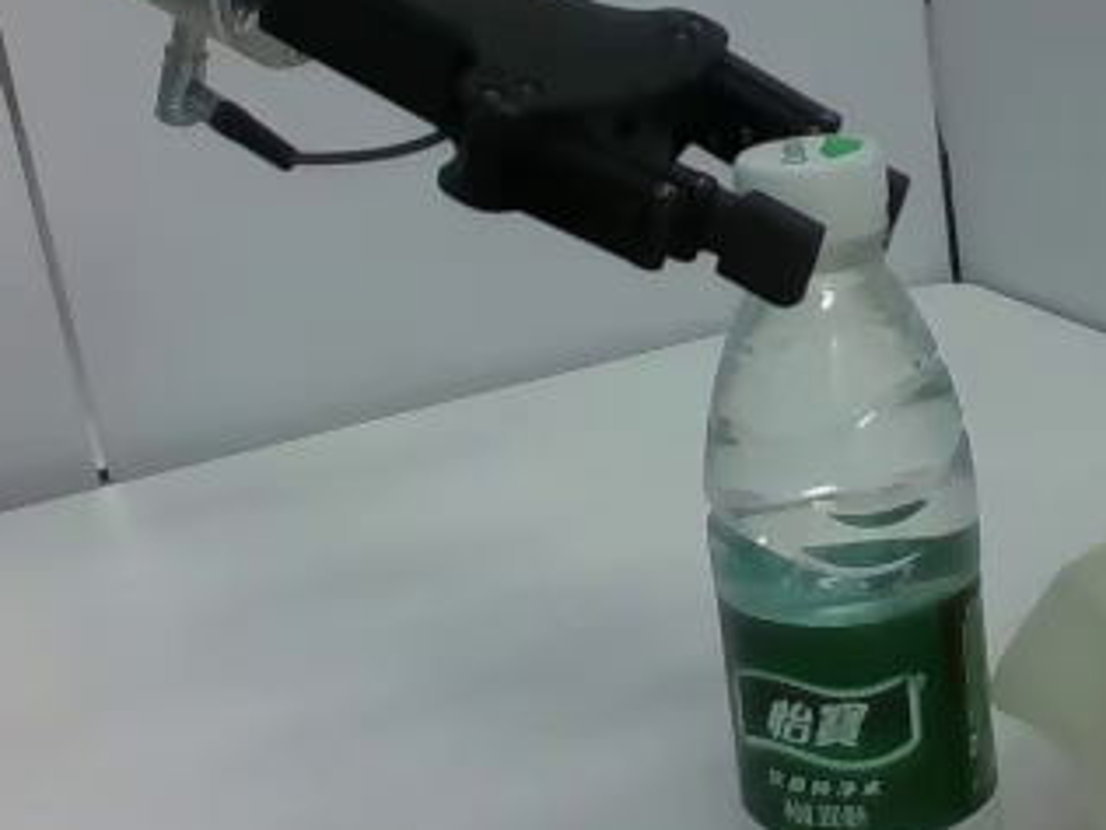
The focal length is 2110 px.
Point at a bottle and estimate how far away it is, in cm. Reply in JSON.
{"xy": [841, 478], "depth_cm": 45.1}
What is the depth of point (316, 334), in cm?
90.5
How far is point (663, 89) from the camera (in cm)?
45.0
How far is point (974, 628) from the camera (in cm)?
47.9
